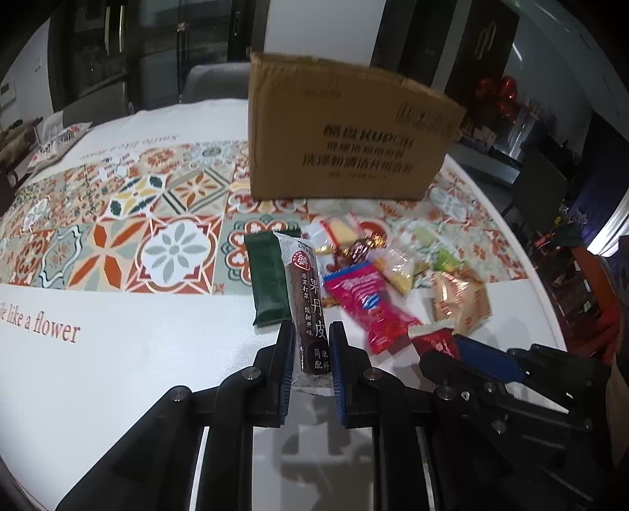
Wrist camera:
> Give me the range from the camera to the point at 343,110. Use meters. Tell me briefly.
The distance from the camera to the point at 343,110 is 0.182 meters.
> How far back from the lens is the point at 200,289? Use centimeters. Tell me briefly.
The distance from the camera to the point at 200,289 is 18.5 centimeters.
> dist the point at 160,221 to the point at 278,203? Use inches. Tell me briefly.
The point at 278,203 lies at a distance from the point at 160,221 of about 5.3 inches.
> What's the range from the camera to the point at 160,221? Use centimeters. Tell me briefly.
The distance from the camera to the point at 160,221 is 22.3 centimeters.
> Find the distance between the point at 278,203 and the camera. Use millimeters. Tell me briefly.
In camera coordinates, the point at 278,203 has a depth of 260 millimeters.
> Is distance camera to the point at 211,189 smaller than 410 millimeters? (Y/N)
Y.
